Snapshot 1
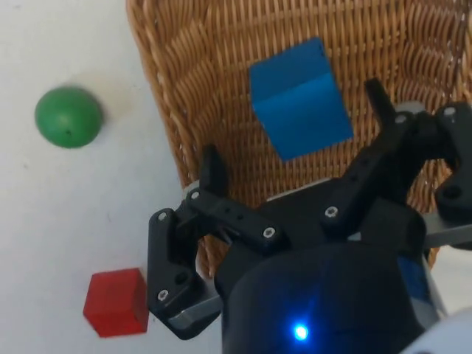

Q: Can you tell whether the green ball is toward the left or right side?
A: left
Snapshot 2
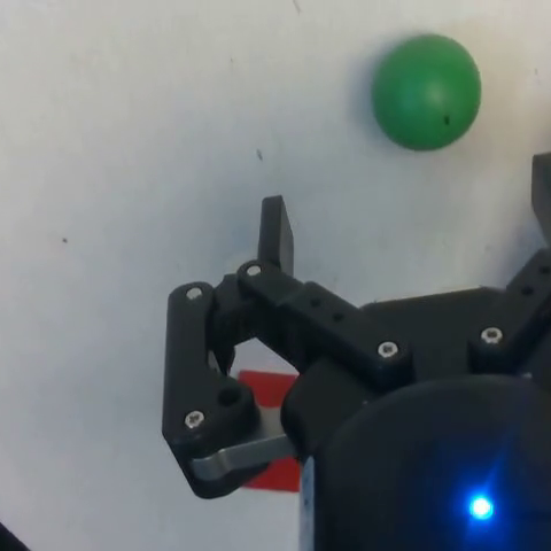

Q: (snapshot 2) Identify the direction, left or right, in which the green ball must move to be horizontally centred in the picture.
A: left
